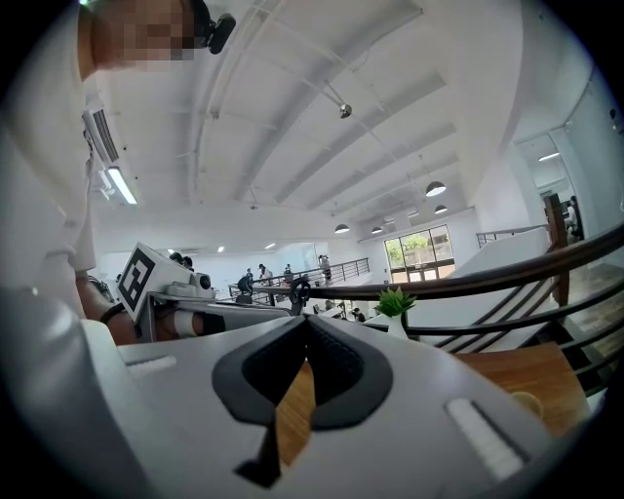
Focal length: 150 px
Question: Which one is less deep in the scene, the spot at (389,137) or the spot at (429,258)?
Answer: the spot at (389,137)

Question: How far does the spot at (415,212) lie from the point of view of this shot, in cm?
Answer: 546 cm

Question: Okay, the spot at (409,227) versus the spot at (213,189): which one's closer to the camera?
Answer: the spot at (213,189)

